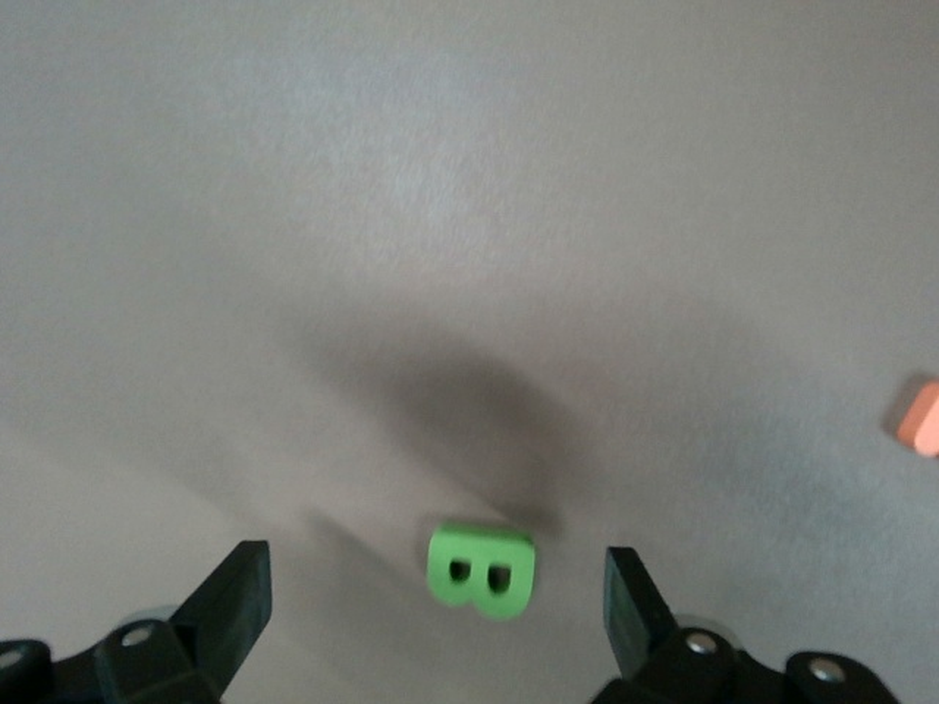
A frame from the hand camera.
Measure the width of the small green b-like letter from the image.
(a) 1.2 inches
(b) 2.3 inches
(c) 4.3 inches
(d) 0.7 inches
a

